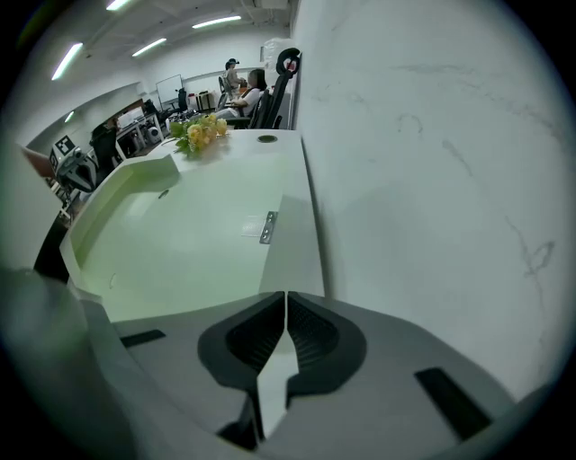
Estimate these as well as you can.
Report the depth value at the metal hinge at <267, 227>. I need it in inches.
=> approx. 8.1 in
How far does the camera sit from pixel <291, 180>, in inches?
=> approx. 11.0 in
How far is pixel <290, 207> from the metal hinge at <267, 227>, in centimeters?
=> approx. 5.5 cm
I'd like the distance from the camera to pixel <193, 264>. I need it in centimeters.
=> approx. 16.2 cm
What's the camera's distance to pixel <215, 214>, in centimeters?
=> approx. 21.3 cm
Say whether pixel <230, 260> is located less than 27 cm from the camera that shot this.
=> yes
